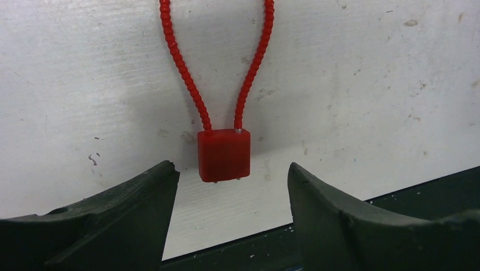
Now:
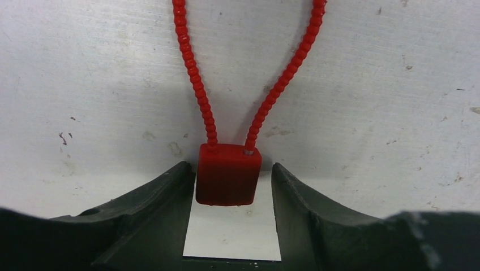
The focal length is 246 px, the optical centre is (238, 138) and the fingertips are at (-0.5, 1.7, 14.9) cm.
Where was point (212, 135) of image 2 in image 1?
[206, 120]
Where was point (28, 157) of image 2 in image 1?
[66, 188]
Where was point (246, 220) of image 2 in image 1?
[267, 185]
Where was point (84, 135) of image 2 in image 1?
[110, 151]
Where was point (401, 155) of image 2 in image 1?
[369, 80]
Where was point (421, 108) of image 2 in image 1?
[367, 35]
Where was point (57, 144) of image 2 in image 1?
[89, 167]
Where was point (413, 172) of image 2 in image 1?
[385, 92]
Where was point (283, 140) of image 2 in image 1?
[272, 99]
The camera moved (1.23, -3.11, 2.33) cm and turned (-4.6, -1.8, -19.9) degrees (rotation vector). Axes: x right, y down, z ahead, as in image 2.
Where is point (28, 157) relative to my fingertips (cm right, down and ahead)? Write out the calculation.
Same point in image 1: (66, 188)
Lens distortion: small
Corrected for the turn = (66, 188) rotated by (4.6, 1.8, 19.9) degrees = (74, 109)
Disparity in y = 109 - 157 = -48 px
Pixels from centre = 109 - 138 = -29 px
Depth = (focal length × move down - pixels from centre × move ahead) / disparity = (246 × (-3.11) - (-29) × 2.33) / (-48) = (-765.06 - (-67.57)) / (-48) = -697.49 / (-48) = 14.5 cm
Right of the camera ≈ -12.6 cm
Down from the camera ≈ 1.2 cm
Offset = (right, down, depth) - fingertips = (-12.6, 1.2, 14.5) - (-0.5, 1.7, 14.9) = (-12.1, -0.5, -0.4) cm
Between the fingers? no
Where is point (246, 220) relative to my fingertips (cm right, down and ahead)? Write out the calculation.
Same point in image 1: (267, 185)
Lens distortion: small
Corrected for the turn = (267, 185) rotated by (4.6, 1.8, 19.9) degrees = (260, 174)
Disparity in y = 174 - 220 = -46 px
Pixels from centre = 174 - 138 = 36 px
Depth = (focal length × move down - pixels from centre × move ahead) / disparity = (246 × (-3.11) - 36 × 2.33) / (-46) = (-765.06 - 83.88) / (-46) = -848.94 / (-46) = 18.5 cm
Right of the camera = (x - centre x) × depth / focal length = (246 - 238) × 18.5 / 246 = 0.6 cm
Down from the camera = (y - centre y) × depth / focal length = (220 - 138) × 18.5 / 246 = 6.2 cm
Offset = (right, down, depth) - fingertips = (0.6, 6.2, 18.5) - (-0.5, 1.7, 14.9) = (1.1, 4.5, 3.6) cm
Between the fingers? no
